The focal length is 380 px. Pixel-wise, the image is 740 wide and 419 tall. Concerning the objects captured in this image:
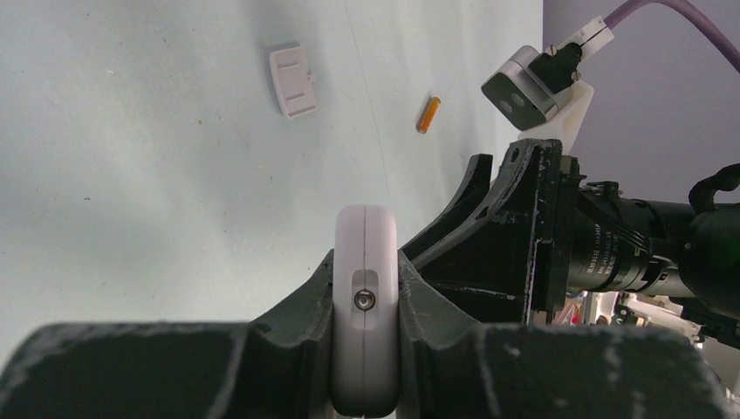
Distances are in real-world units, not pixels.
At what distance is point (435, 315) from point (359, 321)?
0.81 inches

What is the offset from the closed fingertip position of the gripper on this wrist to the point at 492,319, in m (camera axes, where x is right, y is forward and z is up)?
(0.061, 0.035, -0.035)

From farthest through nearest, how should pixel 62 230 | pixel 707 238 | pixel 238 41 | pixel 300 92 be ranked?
pixel 300 92
pixel 238 41
pixel 62 230
pixel 707 238

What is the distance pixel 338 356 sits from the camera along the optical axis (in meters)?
0.090

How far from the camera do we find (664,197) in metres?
0.673

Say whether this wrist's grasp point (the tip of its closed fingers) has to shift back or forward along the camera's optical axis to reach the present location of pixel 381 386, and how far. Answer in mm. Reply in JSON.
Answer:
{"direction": "back", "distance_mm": 61}

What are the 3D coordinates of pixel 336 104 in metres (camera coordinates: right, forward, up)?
(-0.032, 0.324, 0.091)

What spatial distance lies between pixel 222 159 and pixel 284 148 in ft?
0.171

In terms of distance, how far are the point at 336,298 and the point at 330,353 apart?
13 mm

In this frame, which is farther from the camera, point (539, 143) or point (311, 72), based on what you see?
point (311, 72)

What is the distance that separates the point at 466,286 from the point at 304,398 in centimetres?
13.6

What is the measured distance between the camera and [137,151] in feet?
0.720

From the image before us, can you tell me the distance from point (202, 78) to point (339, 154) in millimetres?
131

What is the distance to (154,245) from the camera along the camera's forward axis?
23.7 cm

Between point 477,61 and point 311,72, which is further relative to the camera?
point 477,61

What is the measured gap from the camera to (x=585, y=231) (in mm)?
203

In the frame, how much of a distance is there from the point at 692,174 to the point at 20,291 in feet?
2.790

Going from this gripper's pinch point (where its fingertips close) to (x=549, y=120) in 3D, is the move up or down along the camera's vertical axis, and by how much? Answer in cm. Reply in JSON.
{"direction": "up", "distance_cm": 7.0}

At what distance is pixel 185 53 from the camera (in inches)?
8.98

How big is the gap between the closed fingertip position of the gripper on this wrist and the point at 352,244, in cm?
4.9

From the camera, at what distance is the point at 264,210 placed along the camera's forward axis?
29.3 cm

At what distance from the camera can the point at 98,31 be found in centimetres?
19.5

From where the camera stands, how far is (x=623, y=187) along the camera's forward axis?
713 millimetres

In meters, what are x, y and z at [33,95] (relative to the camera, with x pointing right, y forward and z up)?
(-0.166, 0.182, 0.056)

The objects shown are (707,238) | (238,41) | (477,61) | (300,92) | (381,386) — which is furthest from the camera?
(477,61)

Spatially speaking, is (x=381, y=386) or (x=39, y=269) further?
(x=39, y=269)

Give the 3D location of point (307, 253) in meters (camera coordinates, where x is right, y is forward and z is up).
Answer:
(-0.058, 0.334, -0.039)
